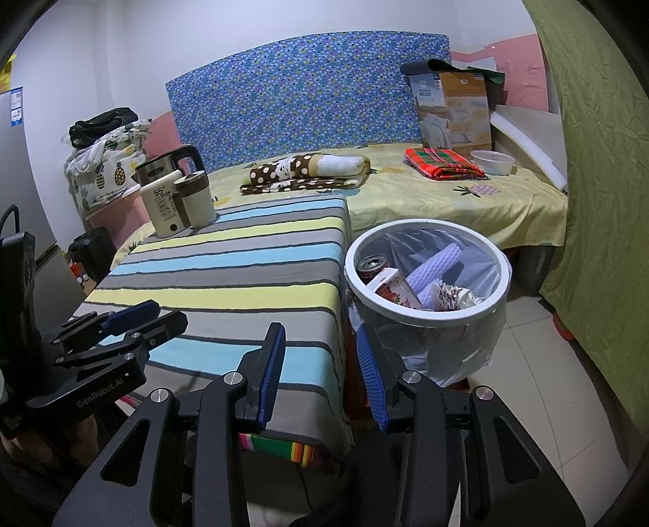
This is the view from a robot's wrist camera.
Q: Which object lies further away from the lens, the spot at (383, 291) or the spot at (121, 169)?
A: the spot at (121, 169)
Q: Nearer to camera: the spot at (491, 290), or the bin at (500, 292)?
A: the bin at (500, 292)
Q: camera distance: the spot at (142, 100) less than the can at (370, 266)? Yes or no?
A: no
Q: The spot at (341, 187) — depth? Report lengths in cm.
A: 86.8 cm
Q: Is the spot at (198, 318) nearer the camera than the spot at (307, 87), or is it the reverse?
A: the spot at (198, 318)
Q: What is the direct line distance between the can at (370, 266) and the spot at (198, 318)? Report lengths in cm.
A: 25.9 cm
Q: Could you tell me how far apart the spot at (491, 290) and the bin at (500, 292) really are? Report lengths in cm.
A: 5.3 cm
